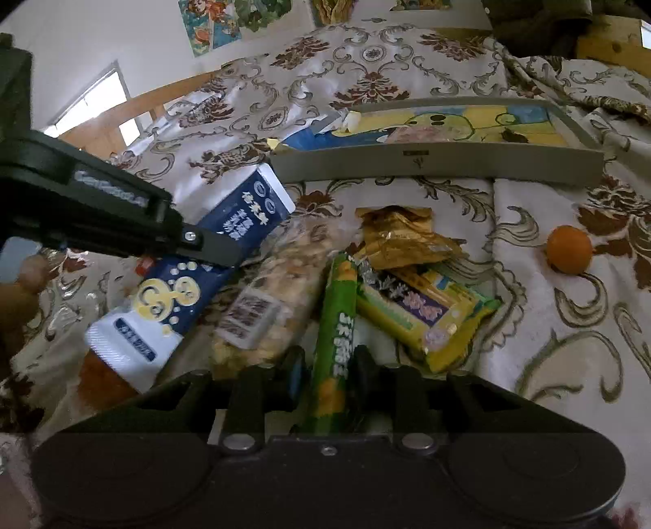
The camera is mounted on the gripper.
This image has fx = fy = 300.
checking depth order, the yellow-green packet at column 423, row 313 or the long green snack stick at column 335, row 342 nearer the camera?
long green snack stick
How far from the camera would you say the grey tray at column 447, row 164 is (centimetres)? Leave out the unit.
24.8
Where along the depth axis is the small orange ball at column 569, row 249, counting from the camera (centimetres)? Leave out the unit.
14.6
